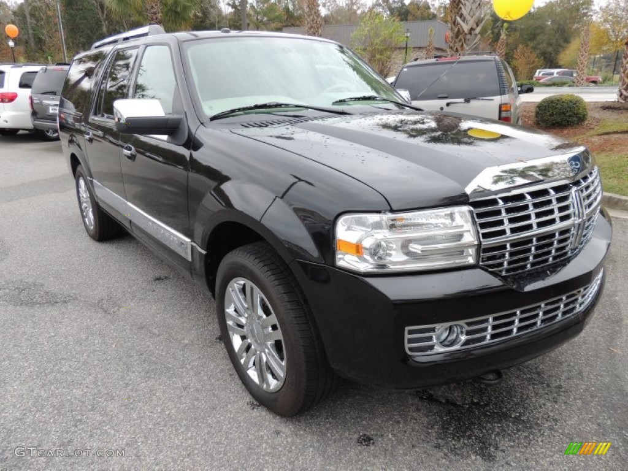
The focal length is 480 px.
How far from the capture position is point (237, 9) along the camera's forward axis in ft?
177

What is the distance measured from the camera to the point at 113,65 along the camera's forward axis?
155 inches

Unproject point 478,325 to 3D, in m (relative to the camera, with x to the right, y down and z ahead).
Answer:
(0.63, 0.35, 1.85)

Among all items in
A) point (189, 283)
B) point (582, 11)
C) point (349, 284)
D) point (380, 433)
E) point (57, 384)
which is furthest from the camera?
point (582, 11)

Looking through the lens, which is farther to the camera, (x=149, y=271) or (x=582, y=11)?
(x=582, y=11)

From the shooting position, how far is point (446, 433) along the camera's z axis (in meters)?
2.25

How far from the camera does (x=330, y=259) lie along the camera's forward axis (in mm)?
1833

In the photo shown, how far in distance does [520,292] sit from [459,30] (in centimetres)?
1143

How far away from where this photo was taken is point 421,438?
222 cm

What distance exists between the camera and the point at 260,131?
2.51m

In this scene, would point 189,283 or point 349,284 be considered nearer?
point 349,284

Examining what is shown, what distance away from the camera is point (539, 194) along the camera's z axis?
77.5 inches

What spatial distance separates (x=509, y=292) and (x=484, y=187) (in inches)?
16.2

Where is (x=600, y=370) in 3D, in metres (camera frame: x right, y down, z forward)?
(1.61, 0.76, 2.71)

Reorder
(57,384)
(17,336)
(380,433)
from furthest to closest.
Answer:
(17,336) → (57,384) → (380,433)

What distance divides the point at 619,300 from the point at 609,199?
2816mm

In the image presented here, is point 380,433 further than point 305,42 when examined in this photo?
No

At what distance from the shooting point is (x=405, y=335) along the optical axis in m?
1.79

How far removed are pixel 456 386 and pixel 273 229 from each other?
138cm

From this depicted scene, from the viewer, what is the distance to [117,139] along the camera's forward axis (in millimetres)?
3592

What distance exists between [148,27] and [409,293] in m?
3.33

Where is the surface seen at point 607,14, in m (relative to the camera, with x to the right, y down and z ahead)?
(19.27, -14.52, 31.61)

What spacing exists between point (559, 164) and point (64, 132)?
4.84 meters
